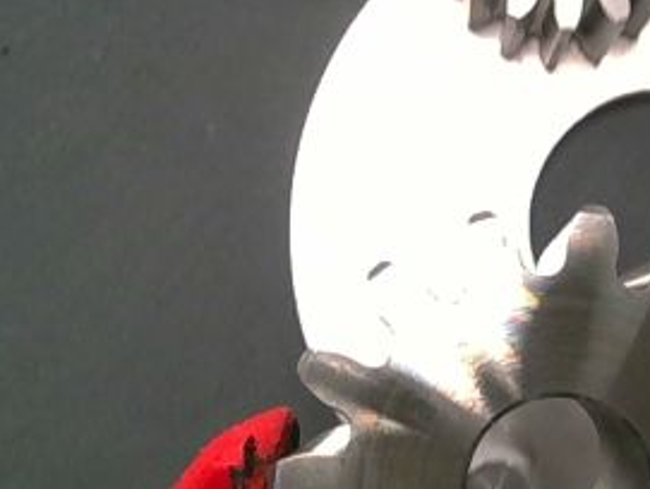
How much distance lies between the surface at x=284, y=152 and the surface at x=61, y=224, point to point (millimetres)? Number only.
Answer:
44
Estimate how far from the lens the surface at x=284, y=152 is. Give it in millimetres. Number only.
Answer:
178
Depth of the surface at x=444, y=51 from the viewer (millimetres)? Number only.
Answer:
169
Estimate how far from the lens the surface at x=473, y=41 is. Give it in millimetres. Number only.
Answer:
168
